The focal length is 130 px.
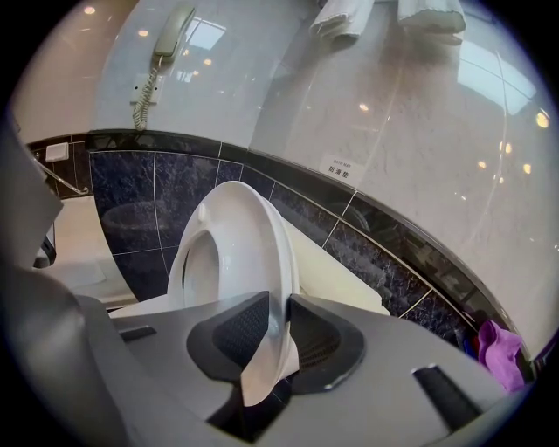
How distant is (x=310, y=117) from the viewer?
283 mm

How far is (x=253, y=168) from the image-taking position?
47.6 centimetres

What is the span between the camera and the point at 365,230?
0.760 ft

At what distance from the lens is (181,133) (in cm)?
31.4

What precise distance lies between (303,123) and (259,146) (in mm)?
199

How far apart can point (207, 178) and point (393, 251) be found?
60.9cm

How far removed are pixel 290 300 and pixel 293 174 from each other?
31.9cm

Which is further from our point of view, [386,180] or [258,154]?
[258,154]

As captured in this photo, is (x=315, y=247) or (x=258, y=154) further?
(x=258, y=154)

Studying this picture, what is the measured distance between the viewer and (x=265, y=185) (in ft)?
1.43

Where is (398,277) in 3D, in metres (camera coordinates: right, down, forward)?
(0.222, 0.094, 0.189)

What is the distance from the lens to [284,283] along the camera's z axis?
105 millimetres

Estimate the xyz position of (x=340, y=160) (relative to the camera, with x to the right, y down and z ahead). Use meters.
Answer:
(0.129, -0.144, 0.252)

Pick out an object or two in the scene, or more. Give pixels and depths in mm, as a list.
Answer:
- seat (249, 231): 135 mm

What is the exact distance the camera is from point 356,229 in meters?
0.24

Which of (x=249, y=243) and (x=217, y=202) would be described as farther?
(x=217, y=202)

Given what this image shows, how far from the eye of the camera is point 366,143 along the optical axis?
207 mm

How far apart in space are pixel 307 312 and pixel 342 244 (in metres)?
0.22
